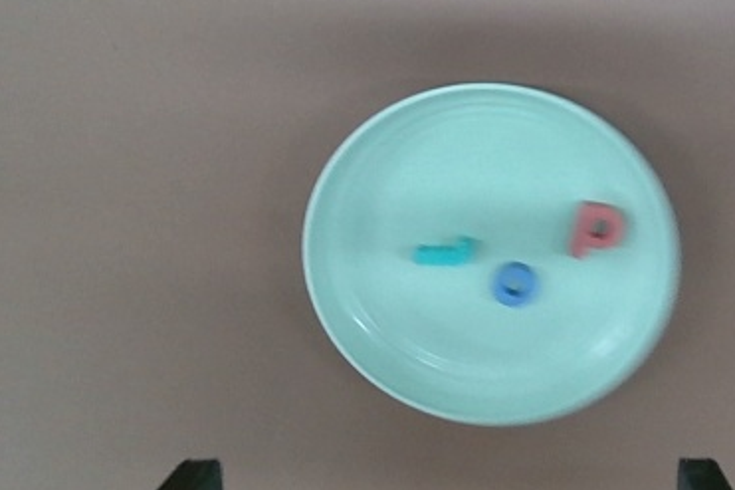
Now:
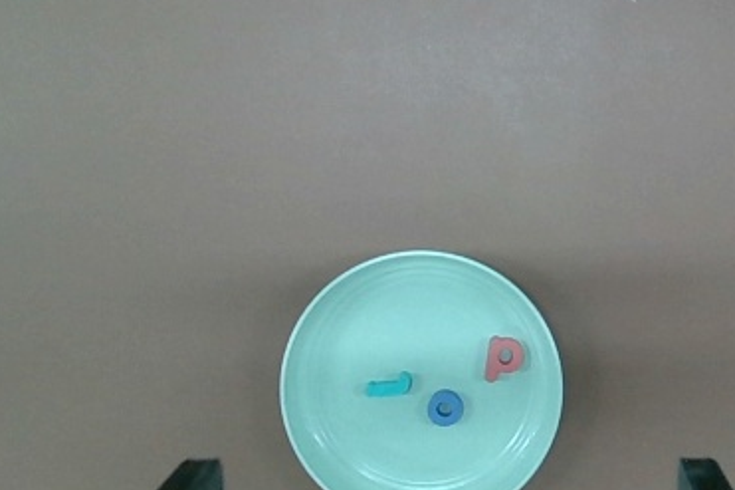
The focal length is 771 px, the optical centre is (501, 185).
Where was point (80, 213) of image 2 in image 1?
[31, 0]
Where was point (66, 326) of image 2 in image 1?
[30, 150]
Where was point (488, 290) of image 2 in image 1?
[584, 140]
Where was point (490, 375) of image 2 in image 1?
[577, 250]
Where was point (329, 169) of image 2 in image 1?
out of view
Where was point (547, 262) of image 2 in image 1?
[669, 107]
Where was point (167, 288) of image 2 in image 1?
[155, 109]
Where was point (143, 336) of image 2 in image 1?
[129, 168]
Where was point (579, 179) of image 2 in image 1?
out of view
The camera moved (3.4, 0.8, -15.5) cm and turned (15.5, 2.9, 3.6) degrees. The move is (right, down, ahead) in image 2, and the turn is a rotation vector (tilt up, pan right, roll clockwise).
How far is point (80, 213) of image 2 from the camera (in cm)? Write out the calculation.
In image 1: (31, 0)
Lens distortion: small
Without the rotation = (31, 0) rotated by (-15.5, -2.9, -3.6) degrees = (-17, 241)
Disparity in x = -17 - 80 = -97 px
Pixels from centre = -17 - 501 = -518 px
Depth = (focal length * move right - pixels from centre * move ahead) / disparity = (771 * 3.4 - (-518) * (-15.5)) / (-97) = (2621.4 - 8029) / (-97) = -5407.6 / (-97) = 55.7 cm
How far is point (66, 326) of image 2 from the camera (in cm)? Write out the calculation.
In image 1: (30, 150)
Lens distortion: small
Without the rotation = (30, 150) rotated by (-15.5, -2.9, -3.6) degrees = (-36, 397)
Disparity in x = -36 - 66 = -102 px
Pixels from centre = -36 - 501 = -537 px
Depth = (focal length * move right - pixels from centre * move ahead) / disparity = (771 * 3.4 - (-537) * (-15.5)) / (-102) = (2621.4 - 8323.5) / (-102) = -5702.1 / (-102) = 55.9 cm
